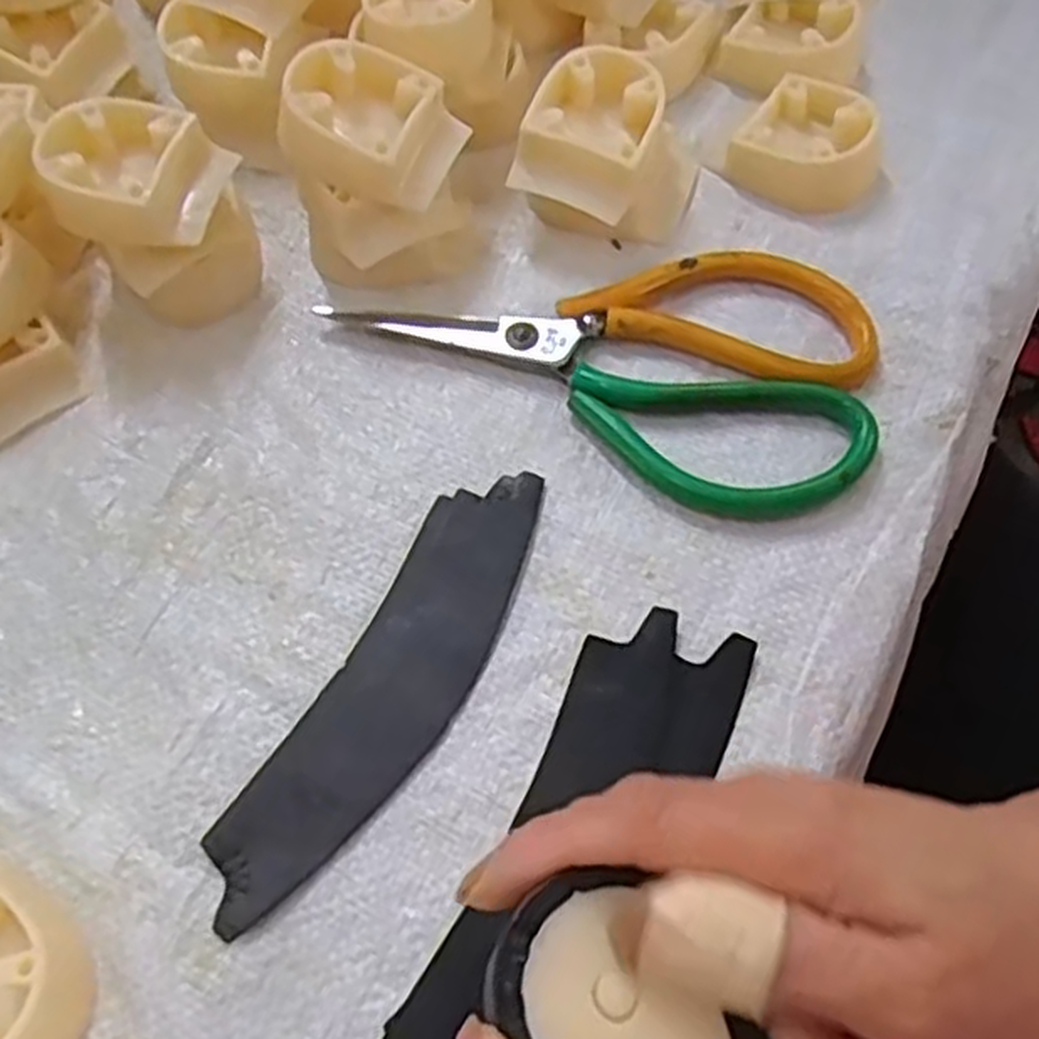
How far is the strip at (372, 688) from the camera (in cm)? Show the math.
Edge pixels: (537, 476), (219, 936)
Physical size ≈ 17.0 cm
Apparent size = √((537 - 219)² + (936 - 476)²) = 559 px
Focal length ≈ 990 px
Depth = focal length · physical size / apparent size = 990 · 17.0 / 559 = 30.1 cm
